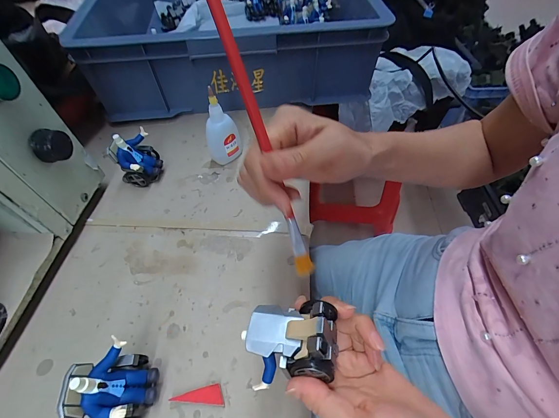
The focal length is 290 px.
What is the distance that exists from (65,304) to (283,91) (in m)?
0.38

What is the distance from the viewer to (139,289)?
0.30 metres

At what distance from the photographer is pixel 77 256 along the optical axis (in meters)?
0.32

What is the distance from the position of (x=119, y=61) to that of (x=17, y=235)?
0.784ft

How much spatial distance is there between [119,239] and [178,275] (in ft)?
0.29

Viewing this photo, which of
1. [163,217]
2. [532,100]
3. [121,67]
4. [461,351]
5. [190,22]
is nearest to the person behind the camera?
[532,100]

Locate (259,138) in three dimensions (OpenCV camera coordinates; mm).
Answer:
(-13, -47, 194)

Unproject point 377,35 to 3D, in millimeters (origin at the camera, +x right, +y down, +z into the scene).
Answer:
(127, -226, 382)

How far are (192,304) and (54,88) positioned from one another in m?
0.33

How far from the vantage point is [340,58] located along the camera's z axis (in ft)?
1.31

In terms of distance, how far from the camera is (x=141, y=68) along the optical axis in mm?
392

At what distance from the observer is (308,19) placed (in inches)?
21.08

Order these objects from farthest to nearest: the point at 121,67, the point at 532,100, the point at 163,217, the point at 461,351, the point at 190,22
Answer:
the point at 190,22, the point at 121,67, the point at 163,217, the point at 461,351, the point at 532,100

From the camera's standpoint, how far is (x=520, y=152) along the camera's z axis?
33.4 cm

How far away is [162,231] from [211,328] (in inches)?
5.04

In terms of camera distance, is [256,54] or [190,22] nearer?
[256,54]

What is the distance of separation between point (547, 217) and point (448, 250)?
15.6 centimetres

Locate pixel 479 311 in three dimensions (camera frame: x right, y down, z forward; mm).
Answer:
(194, 99, 285)

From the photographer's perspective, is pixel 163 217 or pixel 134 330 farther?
pixel 163 217

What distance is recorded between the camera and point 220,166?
1.296ft

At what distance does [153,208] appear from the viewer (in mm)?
356

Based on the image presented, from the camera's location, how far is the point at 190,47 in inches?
14.37

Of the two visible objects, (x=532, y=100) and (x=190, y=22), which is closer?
(x=532, y=100)
